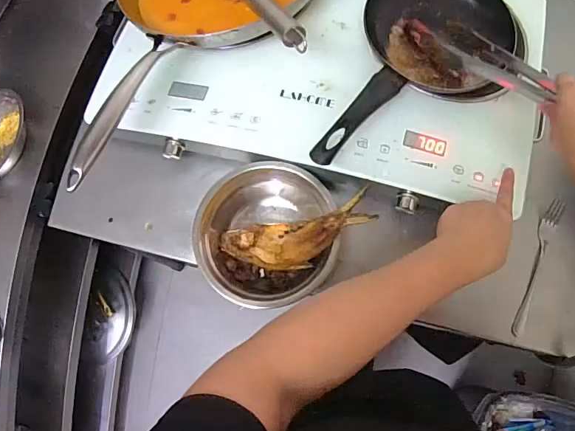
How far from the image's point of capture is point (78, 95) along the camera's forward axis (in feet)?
2.316

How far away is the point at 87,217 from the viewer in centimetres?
61.4

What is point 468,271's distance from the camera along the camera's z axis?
1.238ft

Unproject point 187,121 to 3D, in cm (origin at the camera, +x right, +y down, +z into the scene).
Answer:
(-12.9, -12.2, 56.3)

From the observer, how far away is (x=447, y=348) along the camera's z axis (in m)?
0.815

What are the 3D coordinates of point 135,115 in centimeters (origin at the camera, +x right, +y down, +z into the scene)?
(-20.0, -13.5, 56.5)

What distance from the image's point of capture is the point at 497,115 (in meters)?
0.544

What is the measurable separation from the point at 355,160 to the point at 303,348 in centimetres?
27.5

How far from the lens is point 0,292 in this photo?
2.109 ft

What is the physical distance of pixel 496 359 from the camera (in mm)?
1270

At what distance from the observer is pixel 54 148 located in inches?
27.23

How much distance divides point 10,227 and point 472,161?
0.713m

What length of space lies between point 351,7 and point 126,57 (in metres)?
0.310

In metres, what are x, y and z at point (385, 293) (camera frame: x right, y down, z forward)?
(0.078, 0.062, 0.356)

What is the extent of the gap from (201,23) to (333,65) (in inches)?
7.23

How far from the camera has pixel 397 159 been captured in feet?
1.738

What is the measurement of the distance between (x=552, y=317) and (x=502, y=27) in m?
0.448
